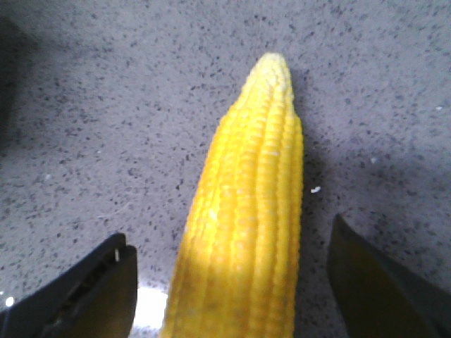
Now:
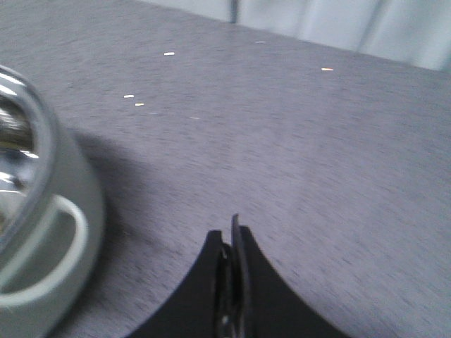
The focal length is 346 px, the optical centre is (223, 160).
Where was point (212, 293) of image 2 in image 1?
on the gripper
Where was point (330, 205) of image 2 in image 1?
out of view
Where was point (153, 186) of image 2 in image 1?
out of view
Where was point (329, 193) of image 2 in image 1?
out of view
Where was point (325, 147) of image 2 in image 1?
out of view
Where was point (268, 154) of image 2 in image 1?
out of view
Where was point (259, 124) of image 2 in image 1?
out of view
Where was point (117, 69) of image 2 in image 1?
out of view
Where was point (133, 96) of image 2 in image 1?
out of view
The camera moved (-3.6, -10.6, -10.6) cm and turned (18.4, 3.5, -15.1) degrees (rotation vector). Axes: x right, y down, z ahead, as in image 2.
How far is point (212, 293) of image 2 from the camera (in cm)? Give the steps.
In image 1: it moves with the camera, so can't triangulate
Depth by eye ≈ 7.6 cm
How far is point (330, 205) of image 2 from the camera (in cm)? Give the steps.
In image 1: out of view, so can't triangulate
Depth by eye ≈ 36.5 cm
